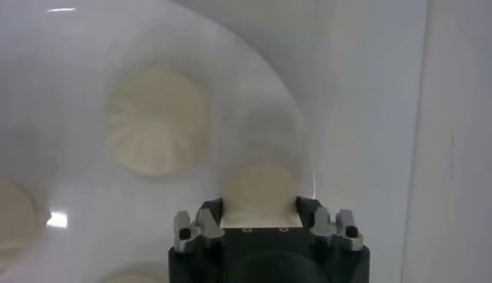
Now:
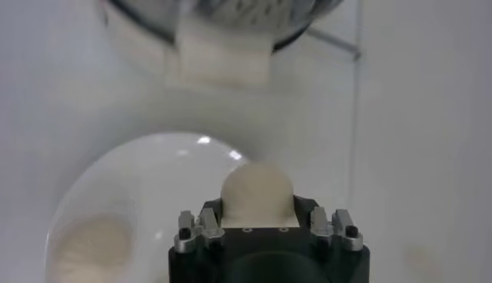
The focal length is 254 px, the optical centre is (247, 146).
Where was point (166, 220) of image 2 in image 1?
[115, 171]
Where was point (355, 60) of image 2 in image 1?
out of view
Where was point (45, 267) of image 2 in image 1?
out of view
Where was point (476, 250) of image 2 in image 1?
out of view
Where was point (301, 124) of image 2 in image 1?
[352, 23]
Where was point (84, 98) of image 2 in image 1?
out of view
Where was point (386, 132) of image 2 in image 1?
[470, 52]
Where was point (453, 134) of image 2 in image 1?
out of view
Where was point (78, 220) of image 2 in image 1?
out of view
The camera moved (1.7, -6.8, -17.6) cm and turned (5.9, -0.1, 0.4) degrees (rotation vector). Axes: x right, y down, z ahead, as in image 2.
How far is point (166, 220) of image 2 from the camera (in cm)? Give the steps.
Match in image 1: (115, 171)
Lens distortion: small
Without the rotation = (115, 171) rotated by (-5.9, 0.1, -0.4) degrees = (114, 199)
Shift in x = 114 − 166 = -52 px
Pixels from centre = 114 − 247 = -133 px
Depth = (focal length × move right − pixels from centre × move ahead) ÷ shift = (254 × 1.7 − (-133) × (-17.6)) ÷ (-52) = (431.8 − 2340.8) ÷ (-52) = -1909 ÷ (-52) = 36.7 cm
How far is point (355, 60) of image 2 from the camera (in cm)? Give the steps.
Match in image 1: out of view, so can't triangulate
Depth by eye ≈ 51.9 cm
